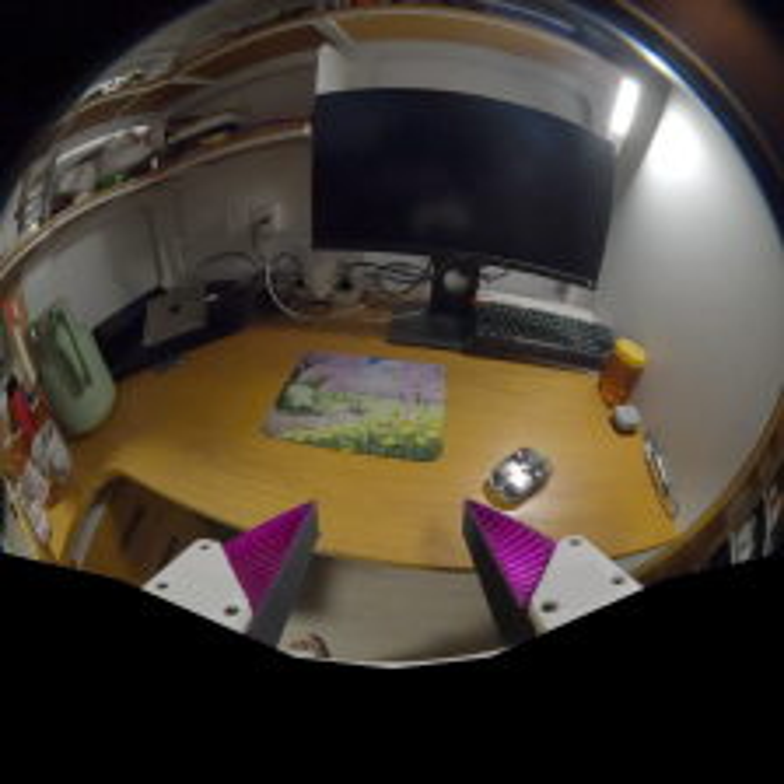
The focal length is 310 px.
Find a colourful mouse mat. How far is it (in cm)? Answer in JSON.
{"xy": [362, 404], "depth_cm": 47.6}
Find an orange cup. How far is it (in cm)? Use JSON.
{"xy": [624, 365], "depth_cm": 44.9}
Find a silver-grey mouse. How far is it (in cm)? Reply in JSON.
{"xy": [519, 470], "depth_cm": 35.6}
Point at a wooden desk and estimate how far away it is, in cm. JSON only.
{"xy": [211, 414], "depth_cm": 44.3}
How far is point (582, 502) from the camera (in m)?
0.346
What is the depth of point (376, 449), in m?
0.412
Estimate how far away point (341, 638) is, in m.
0.730
